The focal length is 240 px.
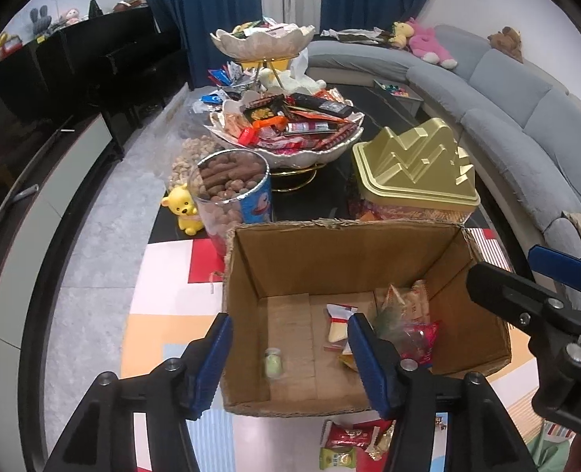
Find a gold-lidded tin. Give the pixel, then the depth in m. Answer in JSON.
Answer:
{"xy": [411, 172], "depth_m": 0.295}

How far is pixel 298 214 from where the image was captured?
41.2cm

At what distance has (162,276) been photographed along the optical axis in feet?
1.13

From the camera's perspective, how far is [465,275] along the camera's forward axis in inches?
8.02

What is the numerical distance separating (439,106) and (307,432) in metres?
1.59

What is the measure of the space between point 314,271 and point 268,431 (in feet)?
0.66

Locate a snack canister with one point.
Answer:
(234, 193)

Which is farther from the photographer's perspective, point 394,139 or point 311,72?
point 311,72

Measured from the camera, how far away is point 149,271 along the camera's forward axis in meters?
0.35

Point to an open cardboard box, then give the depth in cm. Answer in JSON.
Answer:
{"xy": [332, 227], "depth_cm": 20.4}

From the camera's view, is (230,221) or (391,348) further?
(230,221)

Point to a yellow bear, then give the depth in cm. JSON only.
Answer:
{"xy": [182, 208], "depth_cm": 34.9}

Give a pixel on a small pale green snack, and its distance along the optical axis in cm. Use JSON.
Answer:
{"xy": [273, 362], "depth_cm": 25.6}

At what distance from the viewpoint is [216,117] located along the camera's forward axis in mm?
396

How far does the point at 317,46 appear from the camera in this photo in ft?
4.43

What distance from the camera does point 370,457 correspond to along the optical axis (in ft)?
0.62

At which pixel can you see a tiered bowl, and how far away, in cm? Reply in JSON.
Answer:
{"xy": [289, 133], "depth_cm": 36.3}

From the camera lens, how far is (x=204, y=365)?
75 mm

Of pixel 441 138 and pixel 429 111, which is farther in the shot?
pixel 429 111

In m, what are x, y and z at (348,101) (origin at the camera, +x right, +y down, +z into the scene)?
(0.118, -0.280, 0.437)

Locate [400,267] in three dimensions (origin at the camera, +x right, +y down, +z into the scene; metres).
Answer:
(0.129, 0.035, 0.263)

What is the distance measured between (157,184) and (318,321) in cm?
115.9

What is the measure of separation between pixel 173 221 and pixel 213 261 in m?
0.13
